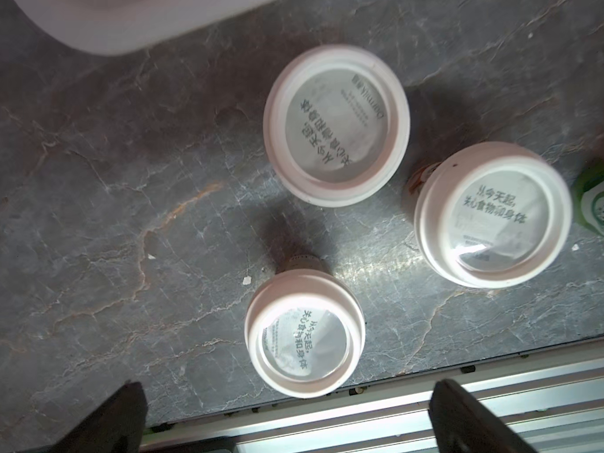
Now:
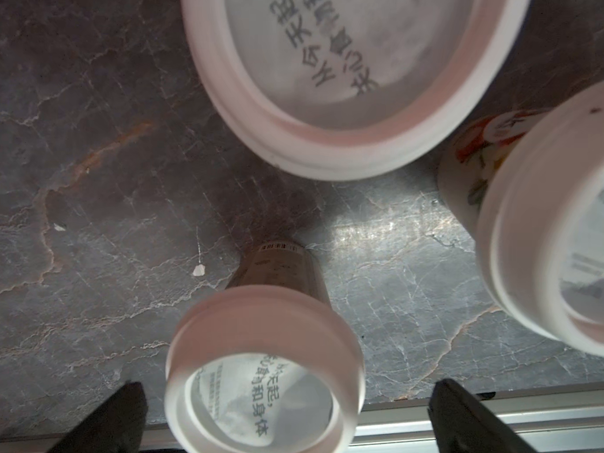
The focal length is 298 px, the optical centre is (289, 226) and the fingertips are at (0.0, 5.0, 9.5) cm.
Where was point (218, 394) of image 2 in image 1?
[277, 340]
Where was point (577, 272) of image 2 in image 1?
[469, 246]
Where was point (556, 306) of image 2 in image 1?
[454, 262]
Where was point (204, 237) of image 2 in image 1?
[250, 256]
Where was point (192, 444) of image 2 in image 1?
[265, 373]
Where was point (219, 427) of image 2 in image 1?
[277, 362]
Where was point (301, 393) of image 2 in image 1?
[326, 343]
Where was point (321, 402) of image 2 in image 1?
[339, 344]
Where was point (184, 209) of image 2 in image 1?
[237, 237]
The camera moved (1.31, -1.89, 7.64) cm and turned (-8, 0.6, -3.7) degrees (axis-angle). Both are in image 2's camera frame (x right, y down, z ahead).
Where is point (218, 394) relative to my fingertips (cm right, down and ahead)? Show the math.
In image 1: (277, 340)
Lens distortion: small
Corrected for the turn = (277, 340) rotated by (8, -0.6, 3.7) degrees = (269, 293)
Parallax in y = 293 − 394 = -101 px
Pixels from centre = 293 − 226 = 67 px
Depth = (focal length × move down − pixels from centre × move ahead) / parallax = (298 × (-1.89) − 67 × 7.64) / (-101) = (-563.22 − 511.88) / (-101) = -1075.1 / (-101) = 10.6 cm
Right of the camera ≈ -2.5 cm
Down from the camera ≈ 5.6 cm
Offset = (right, down, depth) − fingertips = (-2.5, 5.6, 10.6) − (0.0, 5.0, 9.5) = (-2.5, 0.6, 1.1) cm
Would the fingertips close on that exact spot? maybe
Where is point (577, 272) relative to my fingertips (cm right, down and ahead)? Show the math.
In image 1: (469, 246)
Lens distortion: small
Corrected for the turn = (469, 246) rotated by (8, -0.6, 3.7) degrees = (464, 216)
Parallax in x = 464 − 577 = -113 px
Pixels from centre = 464 − 289 = 175 px
Depth = (focal length × move right − pixels from centre × move ahead) / parallax = (298 × 1.31 − 175 × 7.64) / (-113) = (390.38 − 1337) / (-113) = -946.62 / (-113) = 8.4 cm
Right of the camera = (x − centre x) × depth / focal length = (577 − 289) × 8.4 / 298 = 8.1 cm
Down from the camera = (y − centre y) × depth / focal length = (272 − 226) × 8.4 / 298 = 1.3 cm
Offset = (right, down, depth) − fingertips = (8.1, 1.3, 8.4) − (0.0, 5.0, 9.5) = (8.1, -3.7, -1.1) cm
Would the fingertips close on that exact spot? no
